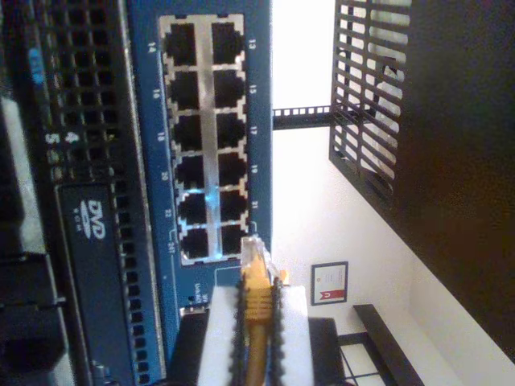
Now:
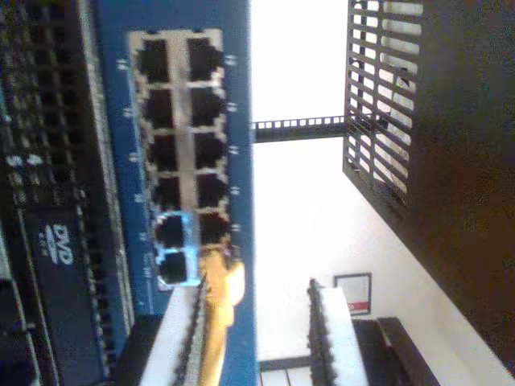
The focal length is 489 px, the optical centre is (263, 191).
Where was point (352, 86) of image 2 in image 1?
[339, 75]
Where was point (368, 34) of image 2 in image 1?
[354, 24]
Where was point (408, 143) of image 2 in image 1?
[396, 130]
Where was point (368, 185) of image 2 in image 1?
[355, 172]
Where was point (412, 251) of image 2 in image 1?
[400, 234]
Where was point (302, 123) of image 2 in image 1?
[286, 113]
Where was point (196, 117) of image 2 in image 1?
[219, 99]
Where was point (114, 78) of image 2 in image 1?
[145, 60]
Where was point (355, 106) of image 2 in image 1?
[341, 95]
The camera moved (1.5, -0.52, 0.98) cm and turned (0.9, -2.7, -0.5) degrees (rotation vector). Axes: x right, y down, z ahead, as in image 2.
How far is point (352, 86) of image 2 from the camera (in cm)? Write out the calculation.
In image 1: (339, 75)
Lens distortion: small
With the camera's turn undone = (339, 75) rotated by (-0.9, 2.7, 0.5) degrees = (363, 83)
Disparity in x = 363 - 352 = 11 px
Pixels from centre = 363 - 263 = 100 px
Depth = (focal length * move right - pixels from centre * move ahead) / disparity = (489 * 1.5 - 100 * 0.98) / 11 = (733.5 - 98) / 11 = 635.5 / 11 = 57.8 cm
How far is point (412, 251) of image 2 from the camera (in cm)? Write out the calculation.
In image 1: (400, 234)
Lens distortion: small
With the camera's turn undone = (400, 234) rotated by (-0.9, 2.7, 0.5) degrees = (425, 244)
Disparity in x = 425 - 412 = 13 px
Pixels from centre = 425 - 263 = 162 px
Depth = (focal length * move right - pixels from centre * move ahead) / disparity = (489 * 1.5 - 162 * 0.98) / 13 = (733.5 - 158.76) / 13 = 574.74 / 13 = 44.2 cm
